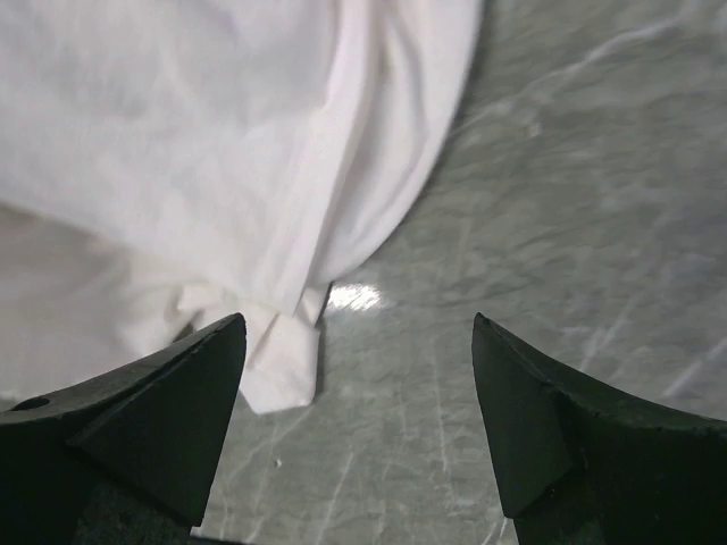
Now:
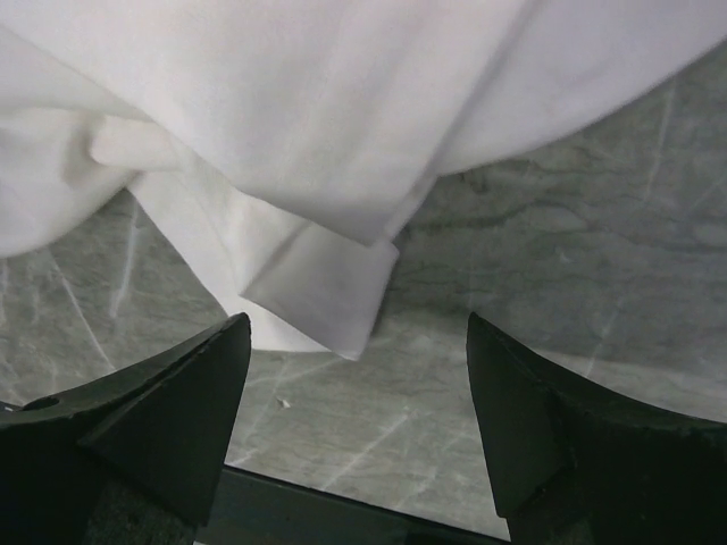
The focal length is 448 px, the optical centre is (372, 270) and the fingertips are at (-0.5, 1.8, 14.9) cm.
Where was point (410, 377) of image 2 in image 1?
[346, 418]
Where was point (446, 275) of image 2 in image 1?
[346, 343]
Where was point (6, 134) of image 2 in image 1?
[137, 309]
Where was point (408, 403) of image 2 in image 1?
[350, 442]
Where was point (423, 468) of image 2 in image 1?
[375, 504]
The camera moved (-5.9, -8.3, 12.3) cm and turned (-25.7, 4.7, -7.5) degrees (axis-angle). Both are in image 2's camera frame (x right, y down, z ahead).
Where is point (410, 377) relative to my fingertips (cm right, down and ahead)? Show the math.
Match in image 1: (346, 418)
Lens distortion: small
Corrected for the turn = (346, 418) rotated by (25.7, -4.7, 7.5) degrees = (305, 206)
Disparity in y = 206 - 377 = -171 px
Pixels from centre = 206 - 270 = -64 px
Depth = (focal length * move down - pixels from centre * move ahead) / disparity = (448 * (-8.3) - (-64) * 12.3) / (-171) = (-3718.4 - (-787.2)) / (-171) = -2931.2 / (-171) = 17.1 cm
Right of the camera = (x - centre x) * depth / focal length = (410 - 372) * 17.1 / 448 = 1.5 cm
Down from the camera = (y - centre y) * depth / focal length = (377 - 270) * 17.1 / 448 = 4.1 cm
Offset = (right, down, depth) - fingertips = (1.5, 4.1, 17.1) - (-0.5, 1.8, 14.9) = (2.0, 2.3, 2.2) cm
Between the fingers? no
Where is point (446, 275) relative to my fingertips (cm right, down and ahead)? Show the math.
Match in image 1: (346, 343)
Lens distortion: small
Corrected for the turn = (346, 343) rotated by (25.7, -4.7, 7.5) degrees = (311, 131)
Disparity in y = 131 - 275 = -144 px
Pixels from centre = 131 - 270 = -139 px
Depth = (focal length * move down - pixels from centre * move ahead) / disparity = (448 * (-8.3) - (-139) * 12.3) / (-144) = (-3718.4 - (-1709.7)) / (-144) = -2008.7 / (-144) = 13.9 cm
Right of the camera = (x - centre x) * depth / focal length = (446 - 372) * 13.9 / 448 = 2.3 cm
Down from the camera = (y - centre y) * depth / focal length = (275 - 270) * 13.9 / 448 = 0.2 cm
Offset = (right, down, depth) - fingertips = (2.3, 0.2, 13.9) - (-0.5, 1.8, 14.9) = (2.8, -1.6, -1.0) cm
Between the fingers? maybe
